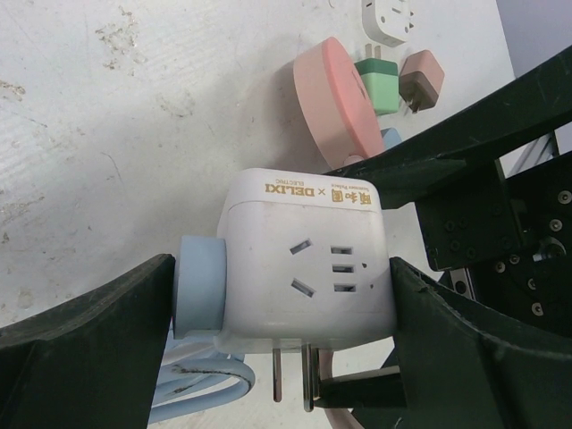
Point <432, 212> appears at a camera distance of 0.191m.
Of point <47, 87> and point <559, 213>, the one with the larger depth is point <47, 87>.
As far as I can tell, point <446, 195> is 0.184m from the camera.
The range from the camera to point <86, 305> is 0.097m.
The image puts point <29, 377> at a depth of 0.069m.
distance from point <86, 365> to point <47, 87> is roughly 0.175m
